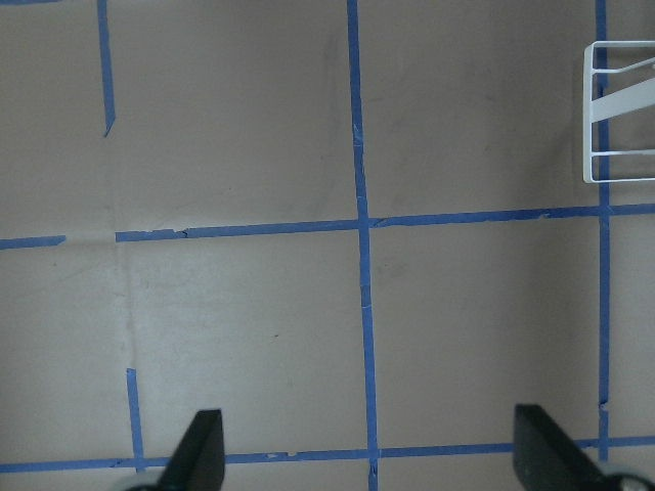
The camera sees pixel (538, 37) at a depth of 0.46 m.
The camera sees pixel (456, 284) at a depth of 0.48 m.
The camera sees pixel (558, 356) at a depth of 0.48 m.
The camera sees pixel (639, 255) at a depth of 0.47 m.
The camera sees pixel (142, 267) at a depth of 0.48 m.
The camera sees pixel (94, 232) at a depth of 0.48 m.
